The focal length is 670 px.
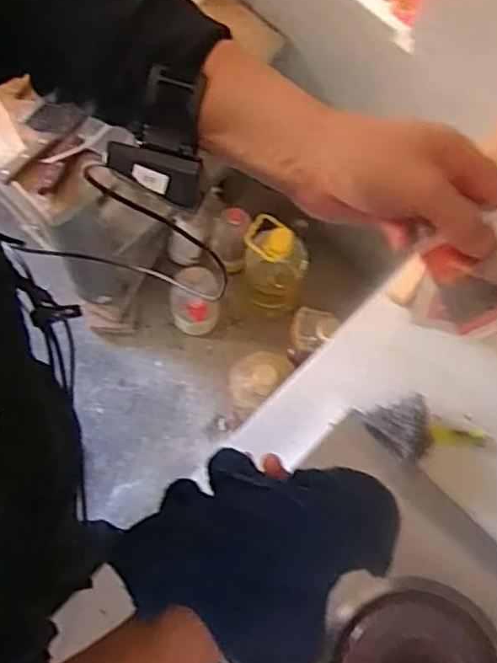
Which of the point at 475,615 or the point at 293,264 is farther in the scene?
the point at 293,264

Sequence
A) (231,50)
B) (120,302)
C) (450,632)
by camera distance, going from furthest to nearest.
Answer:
(120,302) → (450,632) → (231,50)

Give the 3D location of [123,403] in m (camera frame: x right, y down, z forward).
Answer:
(-0.310, 0.177, 1.652)

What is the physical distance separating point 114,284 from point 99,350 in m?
0.202

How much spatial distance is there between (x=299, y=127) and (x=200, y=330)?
1.307 m

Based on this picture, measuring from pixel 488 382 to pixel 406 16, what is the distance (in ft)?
1.914

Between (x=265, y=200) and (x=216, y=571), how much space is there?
1309mm

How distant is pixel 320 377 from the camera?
0.854 meters

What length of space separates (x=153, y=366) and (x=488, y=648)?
3.702ft

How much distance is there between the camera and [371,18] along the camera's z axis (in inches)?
42.90

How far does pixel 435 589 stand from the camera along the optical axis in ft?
2.509

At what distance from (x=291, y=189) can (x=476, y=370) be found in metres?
0.511

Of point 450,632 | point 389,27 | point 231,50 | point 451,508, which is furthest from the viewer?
point 389,27

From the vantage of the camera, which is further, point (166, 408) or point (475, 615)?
point (166, 408)

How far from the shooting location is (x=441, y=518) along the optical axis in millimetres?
832

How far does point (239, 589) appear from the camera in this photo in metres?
0.456

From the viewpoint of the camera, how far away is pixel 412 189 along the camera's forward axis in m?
0.398

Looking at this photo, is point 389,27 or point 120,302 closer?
point 389,27

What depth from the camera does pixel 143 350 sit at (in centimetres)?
172.4

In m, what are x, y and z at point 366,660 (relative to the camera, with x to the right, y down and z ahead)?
(0.124, 0.349, 0.722)

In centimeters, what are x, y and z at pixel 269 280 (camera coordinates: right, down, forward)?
(5.4, -12.9, 169.1)

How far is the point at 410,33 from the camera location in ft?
3.410

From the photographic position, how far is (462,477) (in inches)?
31.97
